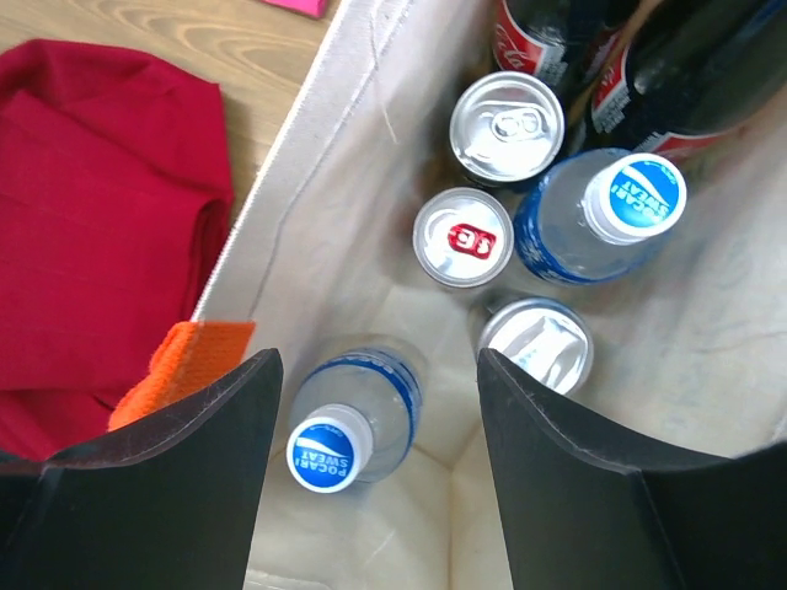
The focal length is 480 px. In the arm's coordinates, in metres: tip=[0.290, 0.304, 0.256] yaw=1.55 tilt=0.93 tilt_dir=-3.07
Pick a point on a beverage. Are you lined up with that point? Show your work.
Beverage: pixel (558, 42)
Where the gripper would land, going straight down: (426, 337)
Error right in the image ~ 0.071 m
Error up in the image ~ 0.135 m
Image right, in the arm's axes = (cos(yaw), sin(yaw)) = (cos(1.55), sin(1.55)) = (0.021, 1.000)
Image up, in the arm's axes = (-sin(yaw), cos(yaw)) = (-1.000, 0.021)
Move = error right * image right + error up * image up = 0.071 * (0.021, 1.000) + 0.135 * (-1.000, 0.021) = (-0.134, 0.074) m
New position = tip + move = (0.290, 0.304) + (-0.134, 0.074) = (0.156, 0.378) m
Distance to move = sqrt((-0.134)**2 + 0.074**2) = 0.153 m
Lined up (within 0.02 m)? 0.153 >= 0.02, so no
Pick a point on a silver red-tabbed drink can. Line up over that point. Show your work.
Silver red-tabbed drink can: pixel (462, 230)
Where the gripper would land, going straight down: (426, 337)
Error right in the image ~ 0.028 m
Error up in the image ~ 0.060 m
Image right, in the arm's axes = (cos(yaw), sin(yaw)) = (cos(1.55), sin(1.55)) = (0.021, 1.000)
Image up, in the arm's axes = (-sin(yaw), cos(yaw)) = (-1.000, 0.021)
Move = error right * image right + error up * image up = 0.028 * (0.021, 1.000) + 0.060 * (-1.000, 0.021) = (-0.059, 0.029) m
New position = tip + move = (0.290, 0.304) + (-0.059, 0.029) = (0.231, 0.333) m
Distance to move = sqrt((-0.059)**2 + 0.029**2) = 0.066 m
Lined up before moving (within 0.02 m)? 0.066 >= 0.02, so no
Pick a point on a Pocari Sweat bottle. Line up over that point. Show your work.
Pocari Sweat bottle: pixel (357, 408)
Where the gripper would land, going straight down: (426, 337)
Error right in the image ~ -0.019 m
Error up in the image ~ -0.025 m
Image right, in the arm's axes = (cos(yaw), sin(yaw)) = (cos(1.55), sin(1.55)) = (0.021, 1.000)
Image up, in the arm's axes = (-sin(yaw), cos(yaw)) = (-1.000, 0.021)
Move = error right * image right + error up * image up = -0.019 * (0.021, 1.000) + (-0.025) * (-1.000, 0.021) = (0.025, -0.020) m
New position = tip + move = (0.290, 0.304) + (0.025, -0.020) = (0.315, 0.284) m
Distance to move = sqrt(0.025**2 + (-0.020)**2) = 0.032 m
Lined up before moving (within 0.02 m)? 0.032 >= 0.02, so no
